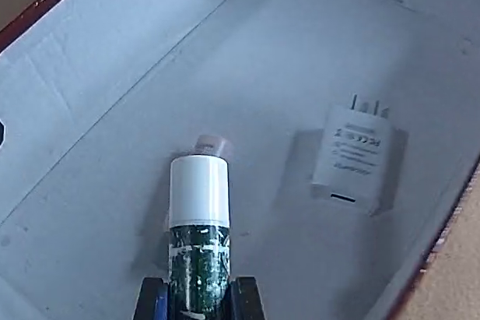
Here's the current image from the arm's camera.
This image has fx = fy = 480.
Prompt: If the box drawn around the white charger plug is expanded until it covers the white cap near (199,189) too, which vertical edge of the box stays where it was, the right or left one?
Response: right

Prompt: After setting the jaws for the white cap near (199,189) and then reaching for the white charger plug, is the jaw gap too wide or too narrow?
Response: too narrow

Prompt: If a pointer moved straight across the picture from right to left, would it pass the white cap near (199,189) before the white charger plug?
Response: no

Prompt: Would the white charger plug need a longer hook than the white cap near (199,189) to pull it in to the camera?
Response: yes

Prompt: Assuming identical actual sizes, which would cover more pixels: the white cap near (199,189) or the white charger plug?
Response: the white cap

Prompt: Comparing the white cap near (199,189) with the white charger plug, is it an error to call the white cap near (199,189) the larger one?
Response: yes

